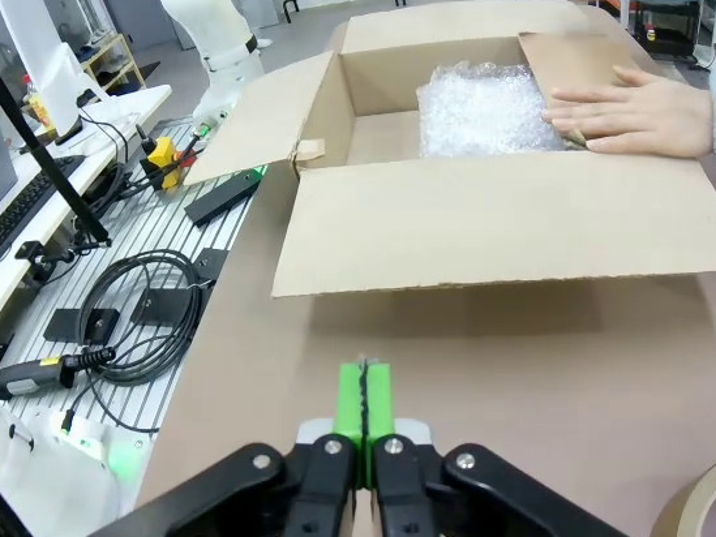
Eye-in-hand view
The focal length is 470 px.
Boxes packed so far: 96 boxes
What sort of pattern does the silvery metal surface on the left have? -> It has long parallel grooves running along it.
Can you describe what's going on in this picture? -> An open cardboard box with clear bubble wrap inside sits on a brown surface, and a hand rests on its right side. A gripper with green fingertips points toward it from the bottom of the view. On the left are coiled black cables, a keyboard on a white desk and other workshop equipment.
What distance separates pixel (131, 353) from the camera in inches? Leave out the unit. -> 24.1
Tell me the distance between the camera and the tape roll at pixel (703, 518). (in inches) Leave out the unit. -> 7.4
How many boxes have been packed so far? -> 96 boxes have been packed so far.
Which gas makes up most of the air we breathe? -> Nitrogen
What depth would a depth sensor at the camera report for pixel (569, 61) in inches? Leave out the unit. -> 17.3
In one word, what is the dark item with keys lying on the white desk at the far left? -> Keyboard
